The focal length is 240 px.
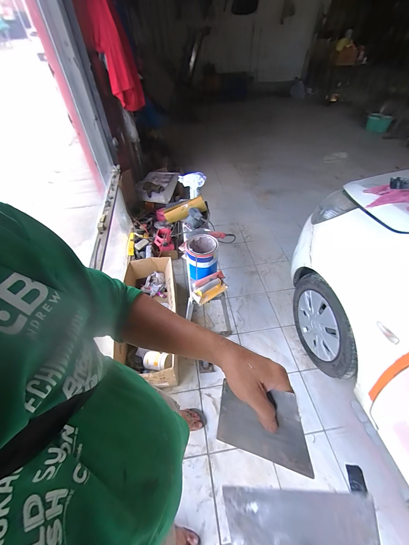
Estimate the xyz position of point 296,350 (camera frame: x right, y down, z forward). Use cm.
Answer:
(59.1, 50.3, 151.3)

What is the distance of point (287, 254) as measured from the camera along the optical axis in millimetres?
2142

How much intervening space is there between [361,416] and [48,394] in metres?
1.558

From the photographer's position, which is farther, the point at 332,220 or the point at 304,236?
the point at 304,236

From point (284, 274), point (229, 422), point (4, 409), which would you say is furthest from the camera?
point (284, 274)

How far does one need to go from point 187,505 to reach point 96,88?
2.582 m

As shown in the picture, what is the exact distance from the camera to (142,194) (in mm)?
2348

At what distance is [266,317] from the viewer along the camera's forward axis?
169.7 cm

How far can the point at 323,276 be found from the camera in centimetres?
119.3

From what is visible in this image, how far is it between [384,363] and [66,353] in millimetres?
1080

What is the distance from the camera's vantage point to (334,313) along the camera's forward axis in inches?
45.01

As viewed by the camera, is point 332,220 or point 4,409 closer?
point 4,409

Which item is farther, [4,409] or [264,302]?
[264,302]

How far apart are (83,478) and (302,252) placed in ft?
4.309

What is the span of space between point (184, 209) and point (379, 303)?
123.1cm

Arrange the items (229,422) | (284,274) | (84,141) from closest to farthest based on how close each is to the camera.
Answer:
1. (229,422)
2. (84,141)
3. (284,274)

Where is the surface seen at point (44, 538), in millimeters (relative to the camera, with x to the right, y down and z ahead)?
(-124, 207, 183)

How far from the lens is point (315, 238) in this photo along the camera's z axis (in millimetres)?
1230

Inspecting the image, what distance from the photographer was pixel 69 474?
0.679 feet

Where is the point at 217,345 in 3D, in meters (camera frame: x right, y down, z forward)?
(0.020, 0.112, 0.359)

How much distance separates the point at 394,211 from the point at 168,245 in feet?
5.293

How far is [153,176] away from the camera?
8.444ft

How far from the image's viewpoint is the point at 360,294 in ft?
3.293
